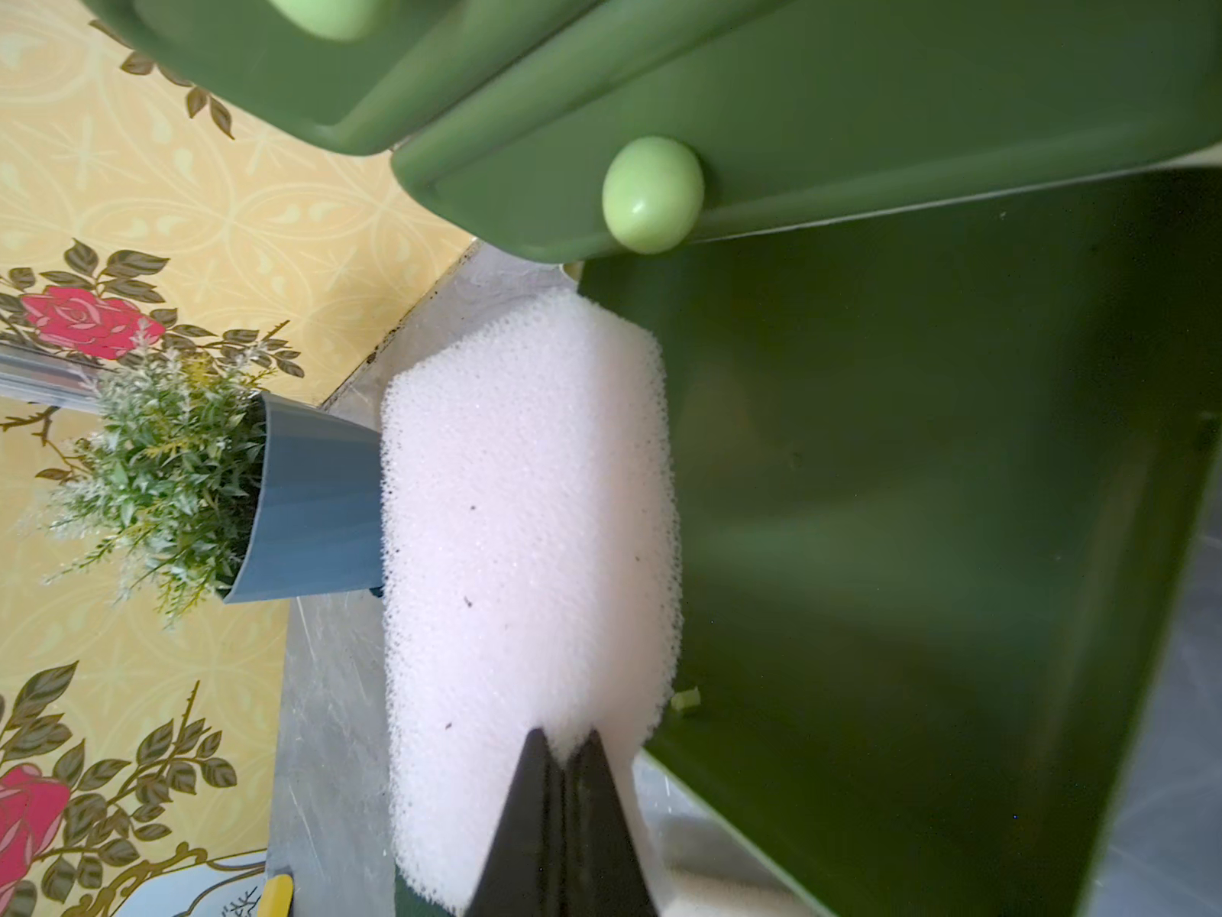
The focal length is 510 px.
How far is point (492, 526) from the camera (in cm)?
10.6
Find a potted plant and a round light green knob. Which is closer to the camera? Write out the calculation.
Potted plant: pixel (223, 485), depth ≈ 32.4 cm
Round light green knob: pixel (655, 176), depth ≈ 11.0 cm
Compare the depths: 11.0 < 32.4
Closer: round light green knob
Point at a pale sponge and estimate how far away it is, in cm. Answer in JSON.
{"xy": [528, 482], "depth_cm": 10.4}
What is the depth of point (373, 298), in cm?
52.4
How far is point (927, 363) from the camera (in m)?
0.169
